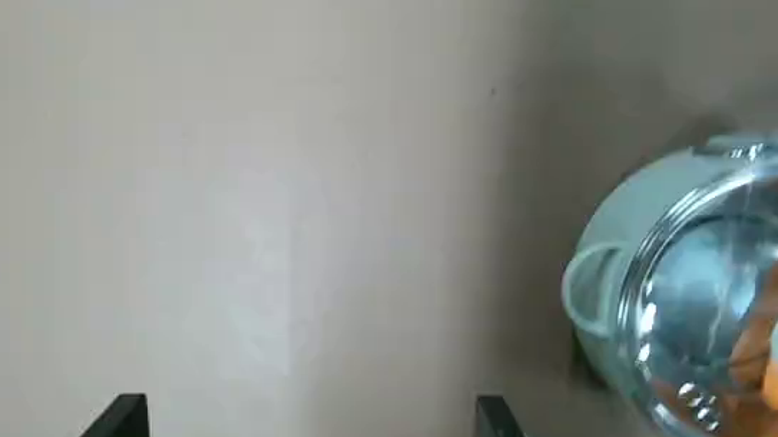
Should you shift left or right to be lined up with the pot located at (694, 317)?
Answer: right
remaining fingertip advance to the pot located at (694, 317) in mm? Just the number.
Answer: 321
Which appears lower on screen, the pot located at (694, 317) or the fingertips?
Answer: the fingertips
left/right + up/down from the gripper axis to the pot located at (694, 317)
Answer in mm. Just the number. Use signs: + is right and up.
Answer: (306, -72)
